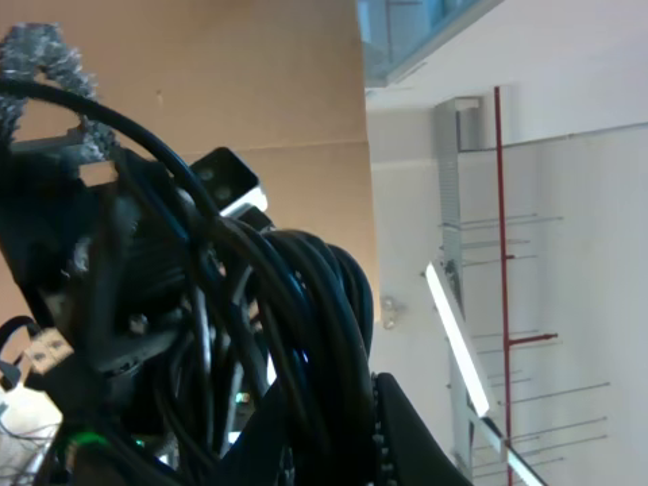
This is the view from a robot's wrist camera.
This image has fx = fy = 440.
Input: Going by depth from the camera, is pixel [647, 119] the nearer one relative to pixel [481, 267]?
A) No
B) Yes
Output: B
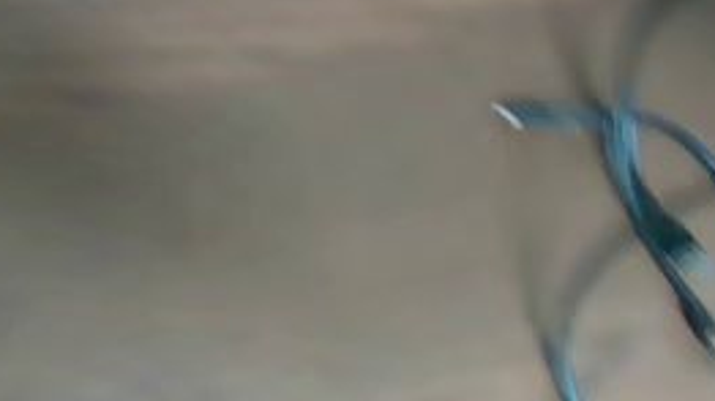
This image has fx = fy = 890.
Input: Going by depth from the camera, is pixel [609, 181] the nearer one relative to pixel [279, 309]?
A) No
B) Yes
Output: A
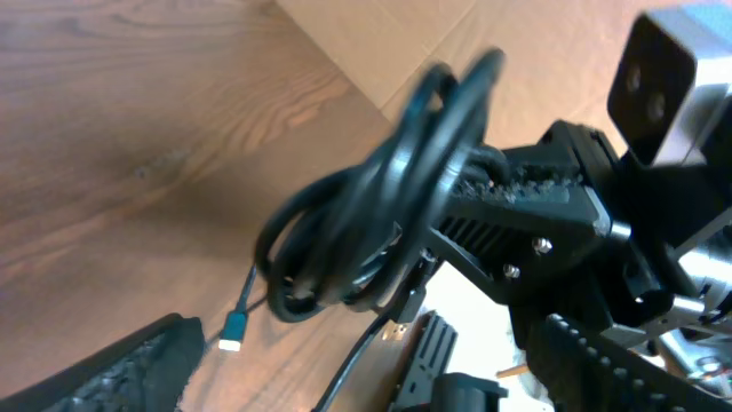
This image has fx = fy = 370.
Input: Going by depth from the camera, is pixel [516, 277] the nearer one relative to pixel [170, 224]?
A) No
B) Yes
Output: B
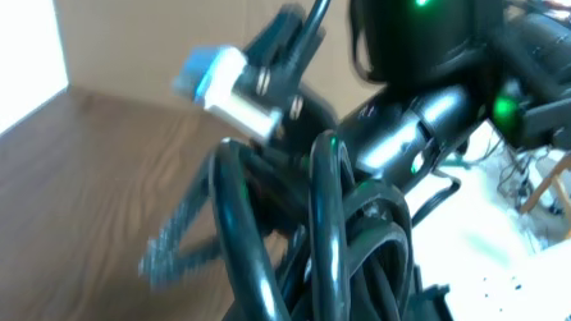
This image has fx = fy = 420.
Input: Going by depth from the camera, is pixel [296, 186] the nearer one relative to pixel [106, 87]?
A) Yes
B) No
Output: A
